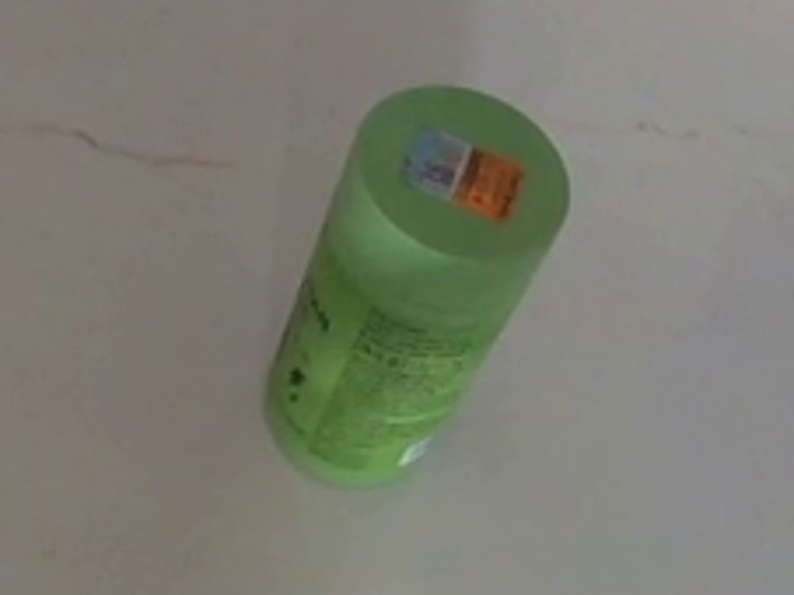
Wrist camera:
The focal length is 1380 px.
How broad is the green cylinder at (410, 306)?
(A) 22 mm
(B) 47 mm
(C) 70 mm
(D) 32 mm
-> B
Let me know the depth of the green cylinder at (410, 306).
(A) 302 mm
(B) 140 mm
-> A
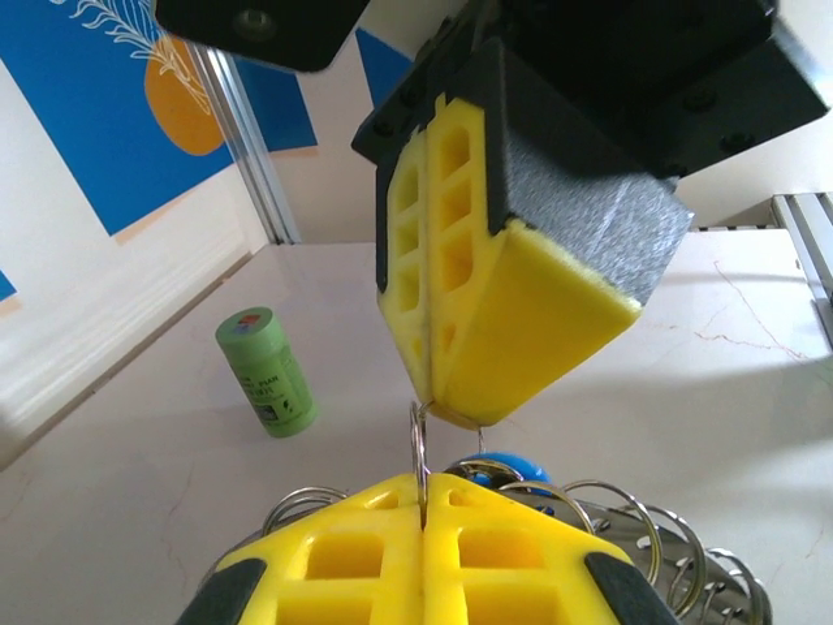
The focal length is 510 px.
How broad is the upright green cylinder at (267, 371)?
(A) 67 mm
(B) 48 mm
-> B
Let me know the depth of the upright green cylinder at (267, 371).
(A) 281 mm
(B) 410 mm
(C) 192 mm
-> B
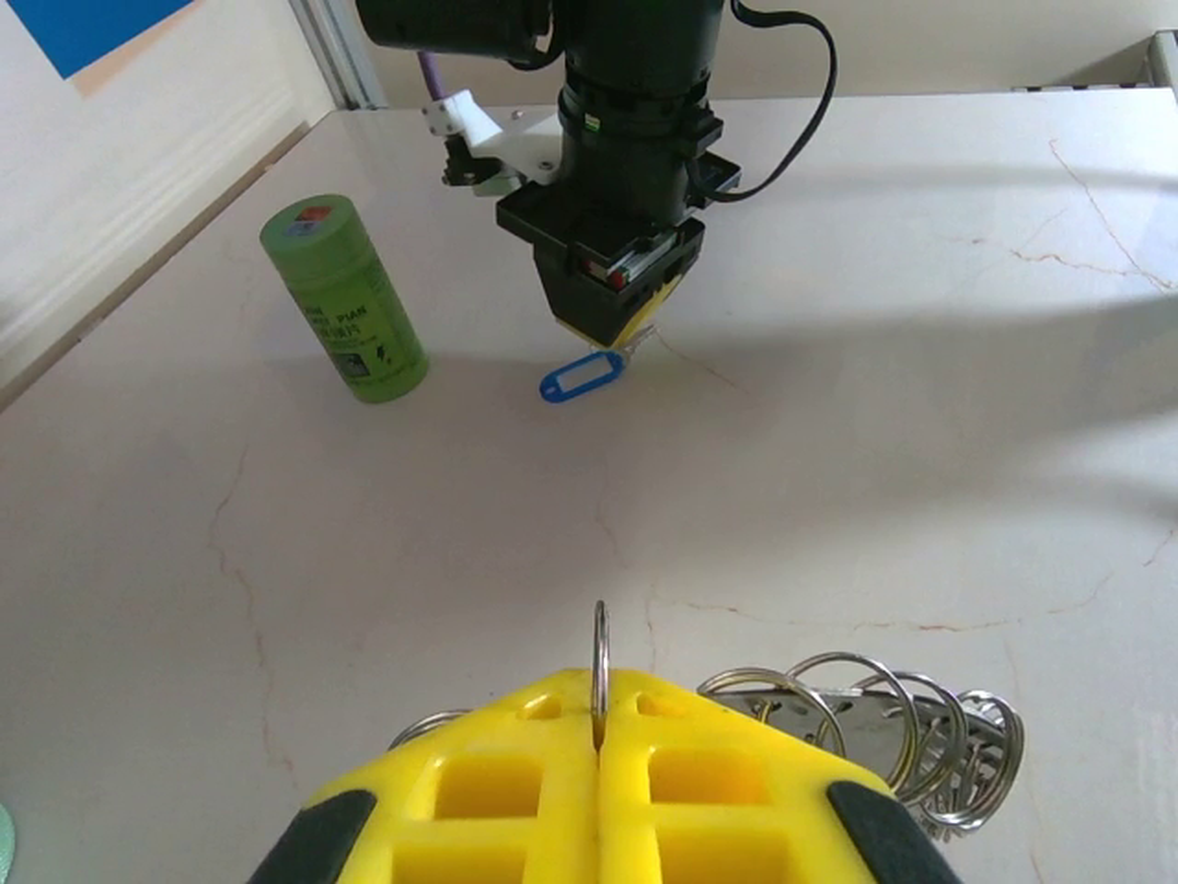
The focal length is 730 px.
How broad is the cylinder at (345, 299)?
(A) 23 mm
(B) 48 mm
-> B
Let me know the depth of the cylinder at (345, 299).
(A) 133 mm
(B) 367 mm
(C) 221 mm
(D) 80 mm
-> B
